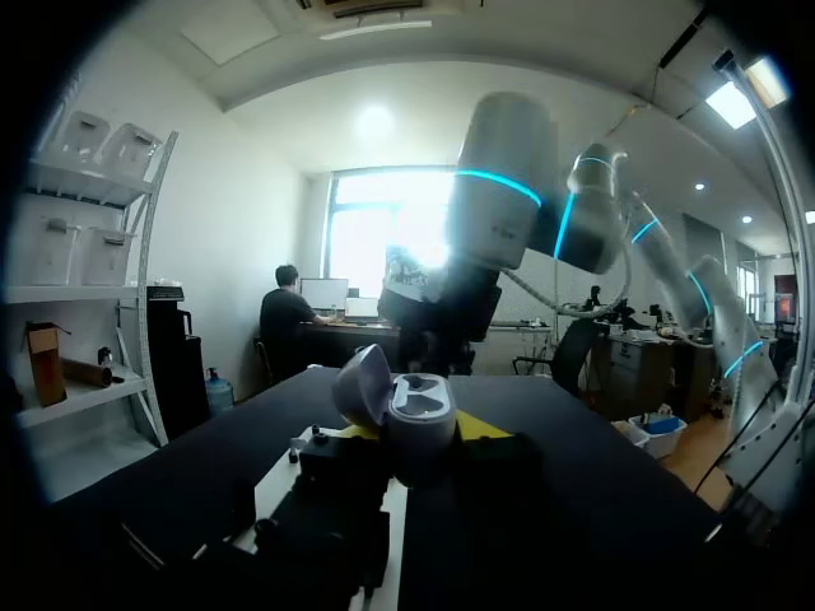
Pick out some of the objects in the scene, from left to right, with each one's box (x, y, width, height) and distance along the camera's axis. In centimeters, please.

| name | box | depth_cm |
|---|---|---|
| blue water bottle | [206, 368, 28, 50] | 131.1 |
| computer monitor | [301, 279, 48, 32] | 260.1 |
| wooden desk | [301, 322, 98, 48] | 221.0 |
| computer monitor | [345, 298, 34, 22] | 252.3 |
| black office chair | [513, 320, 88, 77] | 131.4 |
| wooden desk | [591, 336, 83, 84] | 125.5 |

